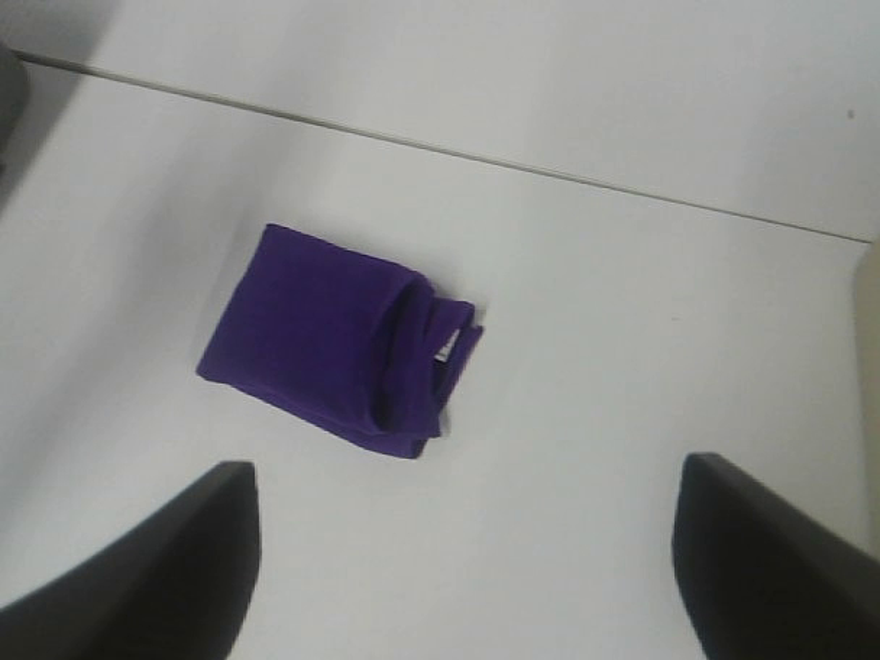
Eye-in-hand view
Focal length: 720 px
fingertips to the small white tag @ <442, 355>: 37.3 centimeters
